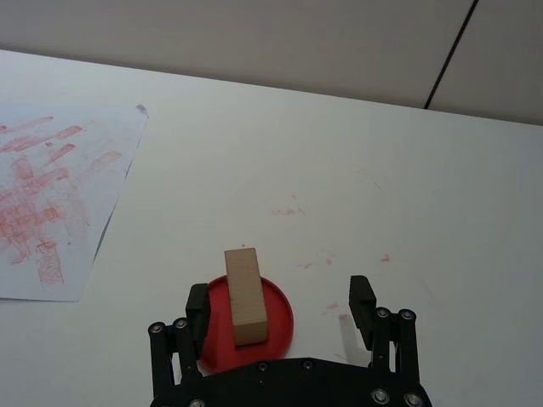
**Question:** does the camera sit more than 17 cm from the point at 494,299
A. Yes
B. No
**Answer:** A

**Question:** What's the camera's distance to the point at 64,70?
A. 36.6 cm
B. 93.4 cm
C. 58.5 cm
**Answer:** A

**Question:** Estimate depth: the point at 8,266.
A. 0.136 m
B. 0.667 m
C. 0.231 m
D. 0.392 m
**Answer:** C

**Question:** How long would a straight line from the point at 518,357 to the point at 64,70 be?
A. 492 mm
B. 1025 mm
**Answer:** A

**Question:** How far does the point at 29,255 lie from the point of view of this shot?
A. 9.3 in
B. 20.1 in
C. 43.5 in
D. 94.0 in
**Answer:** A

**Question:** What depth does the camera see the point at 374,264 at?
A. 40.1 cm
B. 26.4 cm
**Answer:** B

